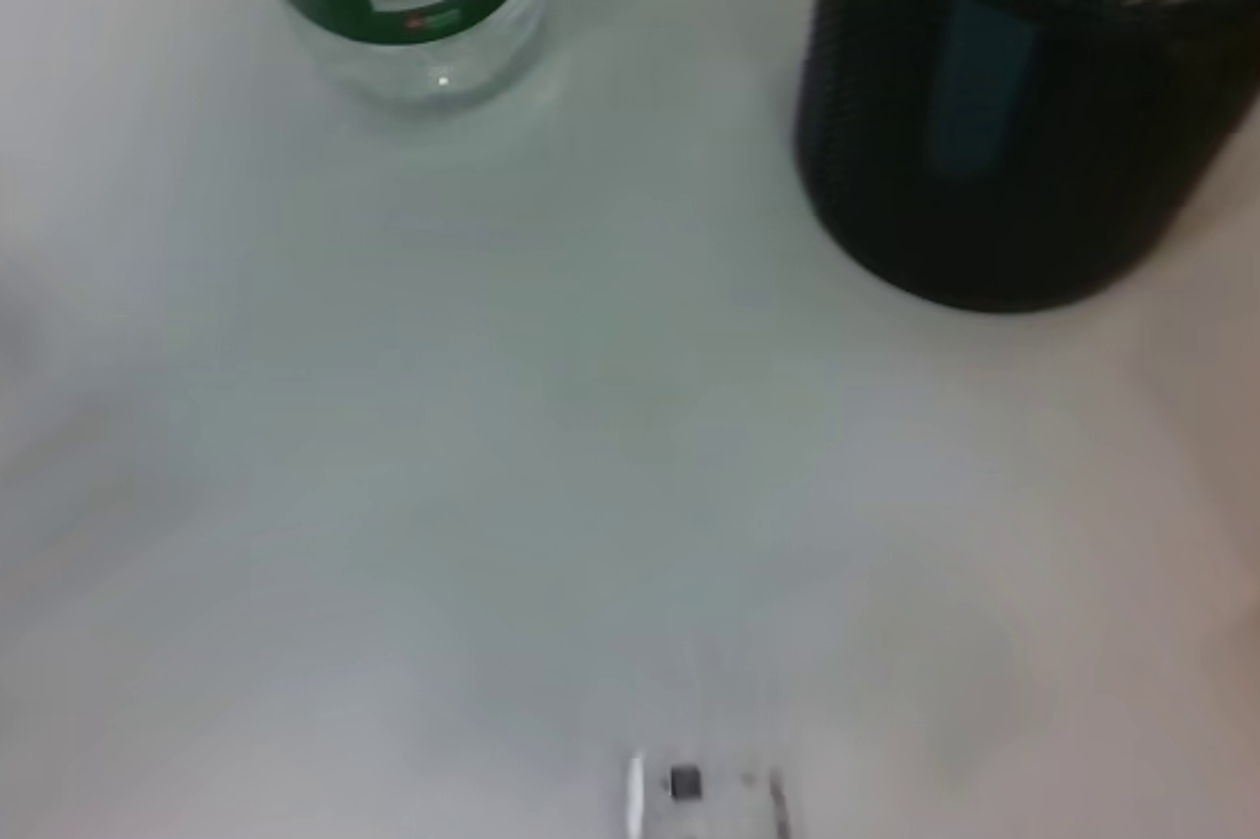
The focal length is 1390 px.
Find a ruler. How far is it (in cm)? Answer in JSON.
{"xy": [713, 807], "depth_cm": 24.8}
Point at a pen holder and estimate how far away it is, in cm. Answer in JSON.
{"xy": [1019, 88], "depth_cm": 21.1}
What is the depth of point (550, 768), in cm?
25.3
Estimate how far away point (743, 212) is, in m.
0.295
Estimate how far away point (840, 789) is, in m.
0.248
